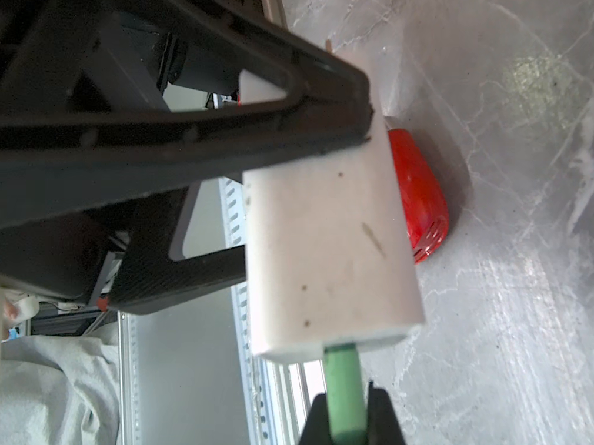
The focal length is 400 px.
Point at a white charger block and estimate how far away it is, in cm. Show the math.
Pixel: (331, 266)
Edges: (302, 159), (340, 344)
Apparent span = sqrt((340 - 302)^2 + (344 - 159)^2) = 189 px
Actual span: about 3.2 cm
Distance = focal length * actual span / apparent span = 400 * 3.2 / 189 = 6.8 cm
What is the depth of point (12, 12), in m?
0.073
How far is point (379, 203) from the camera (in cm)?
7.2
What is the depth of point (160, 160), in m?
0.065
